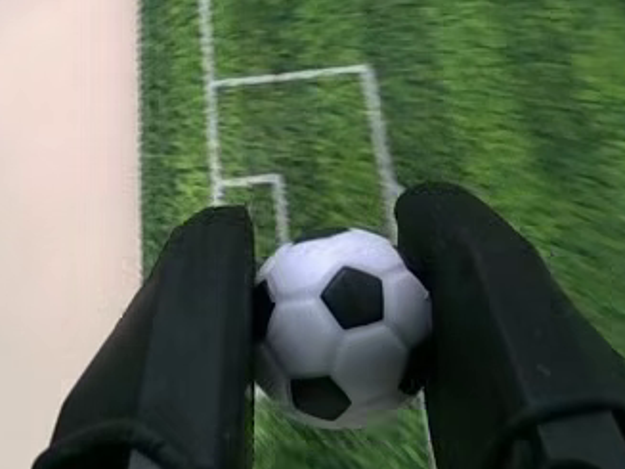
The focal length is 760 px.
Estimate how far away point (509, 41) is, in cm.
15.0
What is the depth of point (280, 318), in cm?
8.1
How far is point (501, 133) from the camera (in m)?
0.140
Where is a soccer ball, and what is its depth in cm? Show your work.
Pixel: (341, 309)
Edge pixels: (343, 230), (343, 427)
Size in the image = 427 - 230 = 197 px
True size ≈ 2.2 cm
Depth = focal length × true size / size in the image = 760 × 2.2 / 197 = 8.5 cm
